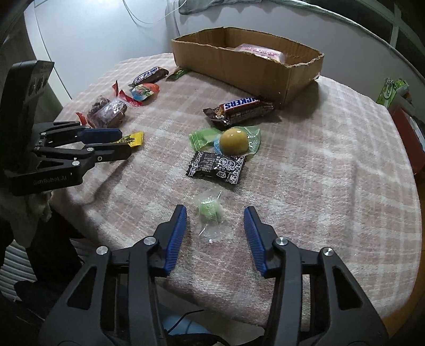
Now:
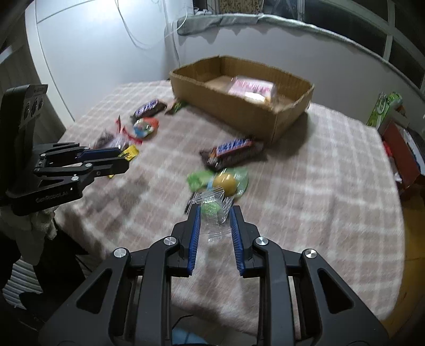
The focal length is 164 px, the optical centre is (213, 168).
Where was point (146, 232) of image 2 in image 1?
[140, 199]
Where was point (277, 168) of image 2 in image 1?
[291, 129]
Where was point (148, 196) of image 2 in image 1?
[144, 158]
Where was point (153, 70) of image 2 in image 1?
[154, 48]
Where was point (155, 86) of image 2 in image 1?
[156, 59]
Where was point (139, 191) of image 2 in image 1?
[134, 155]
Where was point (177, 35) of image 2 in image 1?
[178, 14]
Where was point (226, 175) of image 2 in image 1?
[235, 130]
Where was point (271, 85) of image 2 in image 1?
[279, 52]
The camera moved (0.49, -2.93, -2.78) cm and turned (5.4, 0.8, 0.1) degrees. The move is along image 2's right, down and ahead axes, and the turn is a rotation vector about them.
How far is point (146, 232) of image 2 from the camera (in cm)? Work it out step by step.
Match in image 1: (140, 199)
Lens distortion: too large to triangulate
Estimated depth ≈ 16.2 cm
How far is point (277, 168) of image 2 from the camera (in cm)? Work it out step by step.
Match in image 1: (291, 129)
Lens distortion: too large to triangulate
Estimated depth ≈ 20.5 cm
